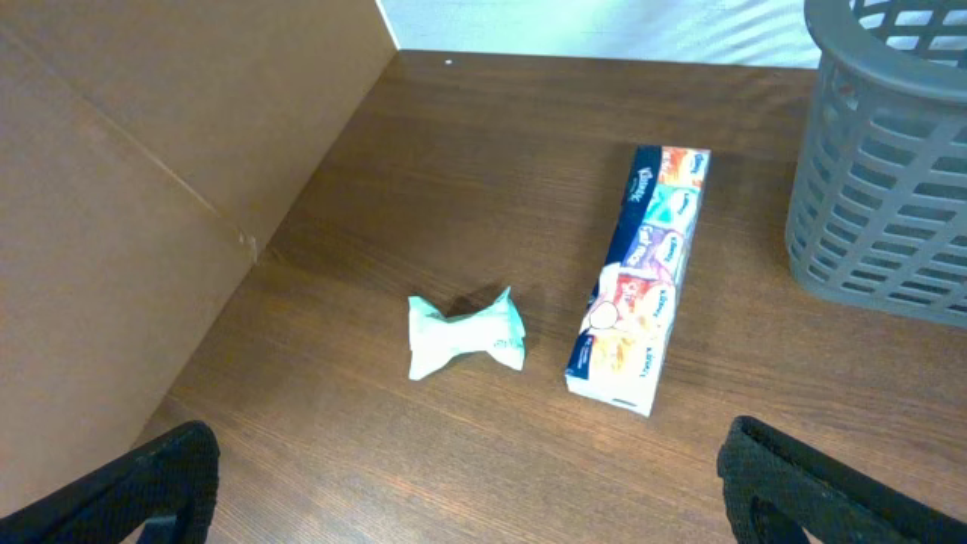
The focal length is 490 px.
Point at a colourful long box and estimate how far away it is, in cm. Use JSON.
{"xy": [612, 372], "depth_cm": 40.5}
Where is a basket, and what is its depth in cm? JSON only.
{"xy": [878, 206], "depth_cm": 29.9}
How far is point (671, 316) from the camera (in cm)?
42.1
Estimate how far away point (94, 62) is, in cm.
44.6
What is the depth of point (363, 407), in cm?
50.9
